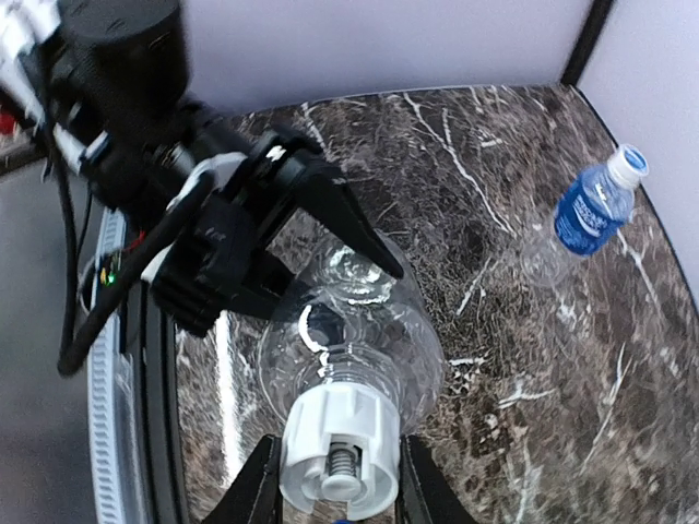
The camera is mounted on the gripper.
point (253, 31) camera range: 18.2 in
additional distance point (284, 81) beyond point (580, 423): 8.8 in
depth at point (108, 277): 17.0 in
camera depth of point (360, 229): 7.3 in
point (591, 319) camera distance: 15.1 in
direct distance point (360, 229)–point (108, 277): 15.9 in
